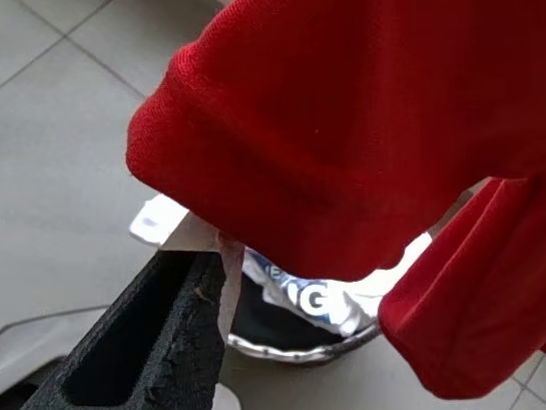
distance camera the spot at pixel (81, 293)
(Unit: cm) about 124.9 centimetres
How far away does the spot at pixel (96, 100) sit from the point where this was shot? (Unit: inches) about 55.4 inches
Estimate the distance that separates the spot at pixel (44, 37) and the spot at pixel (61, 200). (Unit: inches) about 14.6 inches
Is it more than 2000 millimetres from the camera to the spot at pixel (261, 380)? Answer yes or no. no
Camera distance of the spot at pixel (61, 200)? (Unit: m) about 1.320 metres
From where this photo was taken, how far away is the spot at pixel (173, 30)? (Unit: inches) about 58.0 inches
